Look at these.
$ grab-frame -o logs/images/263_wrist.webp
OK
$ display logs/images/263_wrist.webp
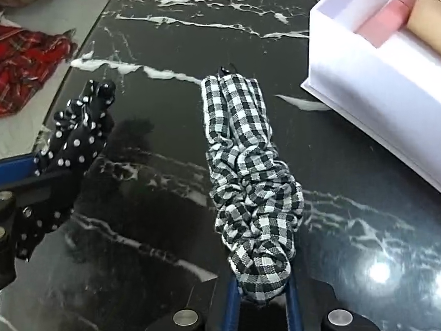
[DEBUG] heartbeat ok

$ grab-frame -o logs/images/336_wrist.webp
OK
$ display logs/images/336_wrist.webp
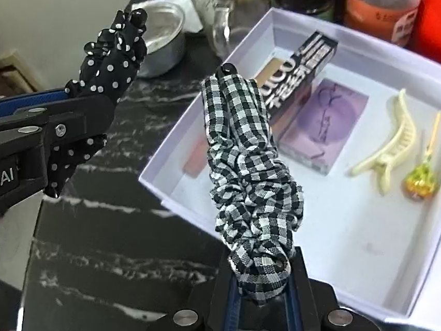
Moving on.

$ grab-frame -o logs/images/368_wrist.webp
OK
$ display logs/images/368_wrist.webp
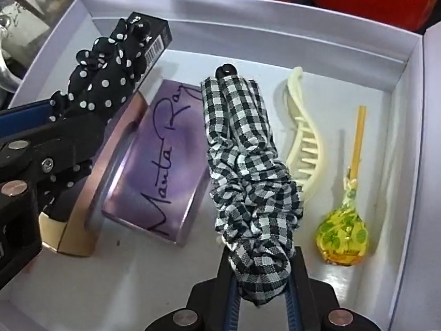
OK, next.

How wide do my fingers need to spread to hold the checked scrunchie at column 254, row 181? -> 1.2 inches
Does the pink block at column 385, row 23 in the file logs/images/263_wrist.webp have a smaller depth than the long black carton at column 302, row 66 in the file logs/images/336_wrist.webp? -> yep
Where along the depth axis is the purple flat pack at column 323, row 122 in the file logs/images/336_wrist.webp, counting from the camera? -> 11.1 inches
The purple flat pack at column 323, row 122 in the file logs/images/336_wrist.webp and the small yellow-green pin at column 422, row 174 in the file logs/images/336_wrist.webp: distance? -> 3.9 inches
